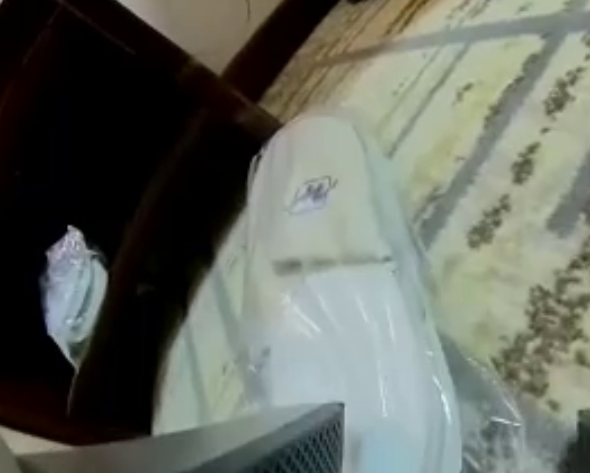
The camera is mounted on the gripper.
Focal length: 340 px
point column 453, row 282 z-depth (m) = 0.149
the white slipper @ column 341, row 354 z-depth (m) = 0.117
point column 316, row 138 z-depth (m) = 0.171
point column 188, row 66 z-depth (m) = 0.370
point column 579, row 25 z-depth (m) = 0.145
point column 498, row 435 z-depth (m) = 0.099
